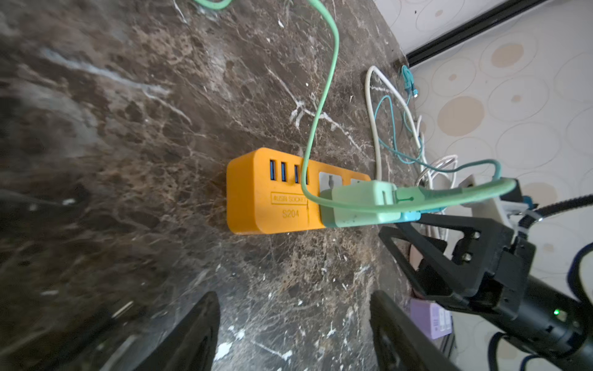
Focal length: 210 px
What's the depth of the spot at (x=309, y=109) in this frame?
Around 21.7cm

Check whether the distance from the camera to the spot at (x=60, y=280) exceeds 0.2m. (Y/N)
N

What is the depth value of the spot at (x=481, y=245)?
Around 17.6cm

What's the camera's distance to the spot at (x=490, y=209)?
Around 22.3cm

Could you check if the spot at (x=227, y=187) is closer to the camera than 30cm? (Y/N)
Y

